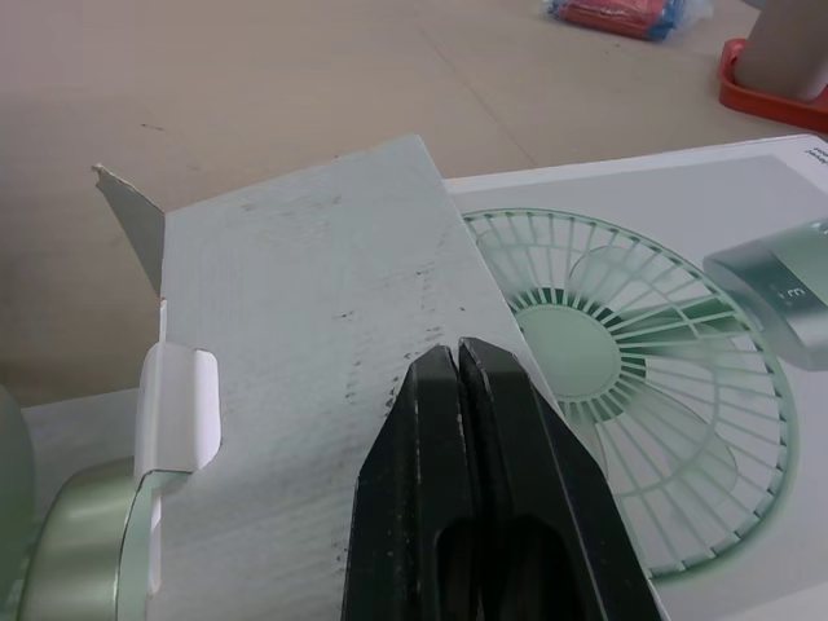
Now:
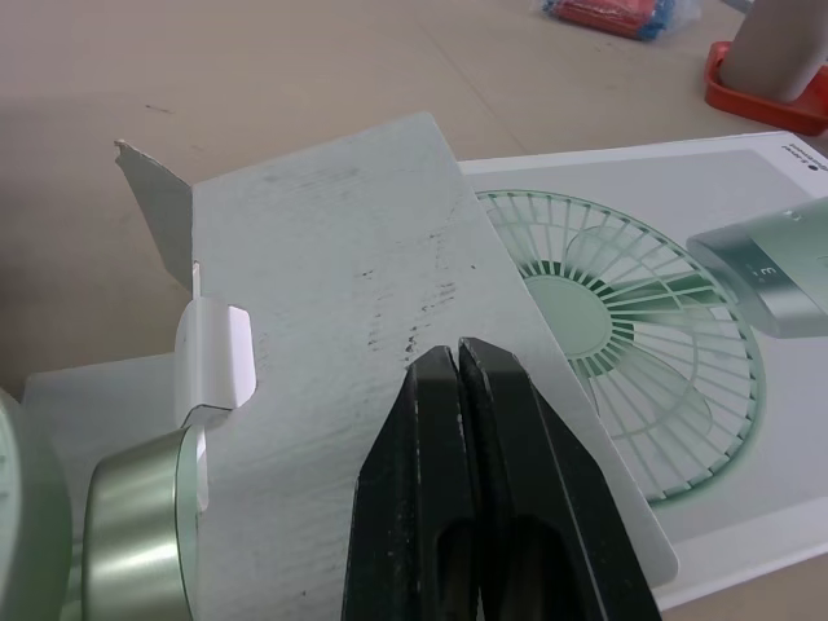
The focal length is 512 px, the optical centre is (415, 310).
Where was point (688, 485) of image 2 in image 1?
[712, 553]
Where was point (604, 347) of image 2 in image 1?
[612, 386]
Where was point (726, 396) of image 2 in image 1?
[753, 442]
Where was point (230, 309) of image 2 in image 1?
[197, 354]
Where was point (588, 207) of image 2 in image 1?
[593, 225]
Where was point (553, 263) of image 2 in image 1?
[554, 290]
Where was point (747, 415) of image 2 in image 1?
[777, 465]
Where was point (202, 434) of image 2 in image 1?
[158, 501]
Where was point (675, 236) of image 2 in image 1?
[691, 255]
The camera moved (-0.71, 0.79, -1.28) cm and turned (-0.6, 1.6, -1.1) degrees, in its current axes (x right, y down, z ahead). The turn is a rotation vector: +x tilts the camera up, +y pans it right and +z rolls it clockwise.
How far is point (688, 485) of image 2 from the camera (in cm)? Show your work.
Match in image 1: (712, 553)
Lens distortion: small
With the camera's turn undone = (712, 553) rotated by (0.6, -1.6, 1.1) degrees = (687, 548)
Disparity in y = 548 − 485 = 63 px
Pixels from centre = 548 − 310 = 238 px
Depth = (focal length × move down − pixels from centre × move ahead) ÷ disparity = (512 × 0.79 − 238 × (-1.28)) ÷ 63 = (404.48 − (-304.64)) ÷ 63 = 709.12 ÷ 63 = 11.3 cm
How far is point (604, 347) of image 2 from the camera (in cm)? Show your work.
Match in image 1: (612, 386)
Lens distortion: small
With the camera's turn undone = (612, 386) rotated by (0.6, -1.6, 1.1) degrees = (594, 383)
Disparity in y = 383 − 347 = 36 px
Pixels from centre = 383 − 310 = 73 px
Depth = (focal length × move down − pixels from centre × move ahead) ÷ disparity = (512 × 0.79 − 73 × (-1.28)) ÷ 36 = (404.48 − (-93.44)) ÷ 36 = 497.92 ÷ 36 = 13.8 cm
